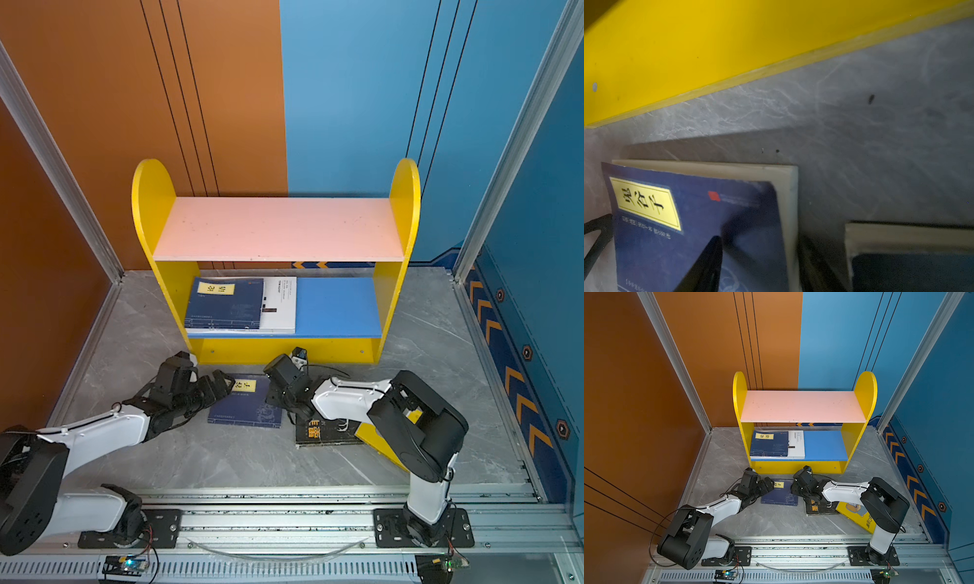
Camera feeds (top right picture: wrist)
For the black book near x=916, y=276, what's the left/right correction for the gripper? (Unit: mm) Right: 53 mm
